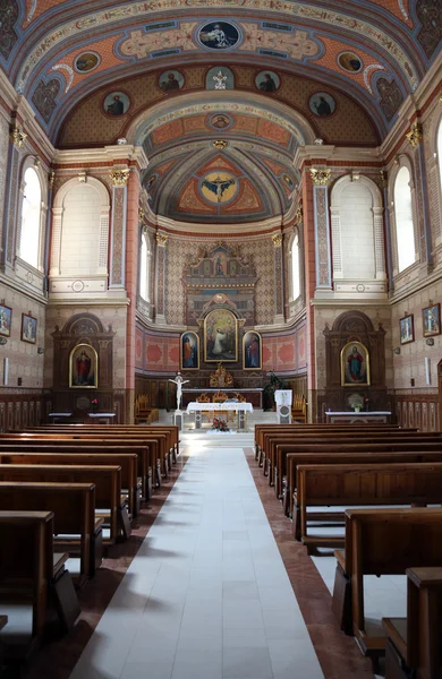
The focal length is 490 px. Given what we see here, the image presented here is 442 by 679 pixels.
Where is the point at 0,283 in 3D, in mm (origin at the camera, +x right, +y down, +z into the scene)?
(-6931, -1764, 15383)

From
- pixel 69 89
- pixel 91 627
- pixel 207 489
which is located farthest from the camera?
pixel 69 89

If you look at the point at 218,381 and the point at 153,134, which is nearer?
the point at 153,134

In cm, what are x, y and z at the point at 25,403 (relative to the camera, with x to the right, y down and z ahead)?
(-694, 227, 1736)

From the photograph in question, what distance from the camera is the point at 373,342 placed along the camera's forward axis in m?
19.8

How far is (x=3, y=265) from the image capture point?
15.8m

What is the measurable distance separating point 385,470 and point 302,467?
3.11 feet

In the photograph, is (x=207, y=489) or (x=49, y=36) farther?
(x=49, y=36)

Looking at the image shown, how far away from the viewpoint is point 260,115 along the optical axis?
22.1 metres

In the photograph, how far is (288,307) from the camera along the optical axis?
27.2 metres

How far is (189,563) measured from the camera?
16.7ft

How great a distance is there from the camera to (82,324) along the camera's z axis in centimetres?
1983

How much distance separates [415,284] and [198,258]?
1476 cm

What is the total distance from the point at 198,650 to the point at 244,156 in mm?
26817

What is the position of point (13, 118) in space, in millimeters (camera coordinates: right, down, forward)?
(-6994, -7452, 16453)

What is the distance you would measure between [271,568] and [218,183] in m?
26.7

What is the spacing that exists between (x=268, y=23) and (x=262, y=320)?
14.9m

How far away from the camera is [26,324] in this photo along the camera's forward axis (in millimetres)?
17625

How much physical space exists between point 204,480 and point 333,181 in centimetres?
1557

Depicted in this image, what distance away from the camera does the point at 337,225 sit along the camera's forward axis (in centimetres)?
2078

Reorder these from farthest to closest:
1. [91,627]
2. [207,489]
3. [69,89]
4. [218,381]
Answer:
[218,381] > [69,89] > [207,489] > [91,627]

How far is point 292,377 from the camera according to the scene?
2586 cm

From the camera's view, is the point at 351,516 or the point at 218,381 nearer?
the point at 351,516
